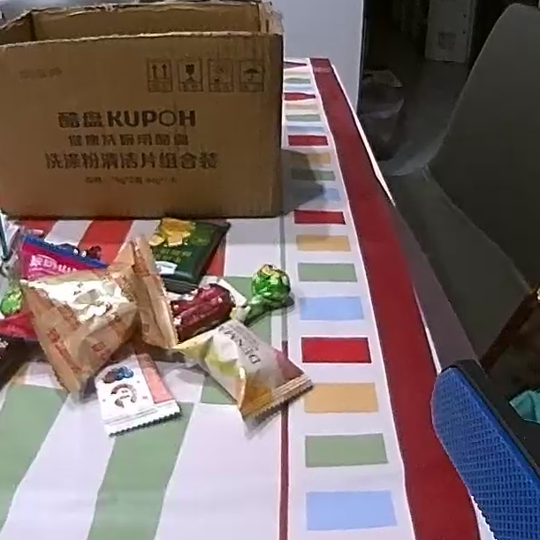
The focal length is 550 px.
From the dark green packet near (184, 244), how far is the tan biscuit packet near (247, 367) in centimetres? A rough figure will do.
14
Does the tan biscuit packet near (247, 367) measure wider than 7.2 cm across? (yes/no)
no
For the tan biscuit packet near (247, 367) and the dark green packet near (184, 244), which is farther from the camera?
dark green packet
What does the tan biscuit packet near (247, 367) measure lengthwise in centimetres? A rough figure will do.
6
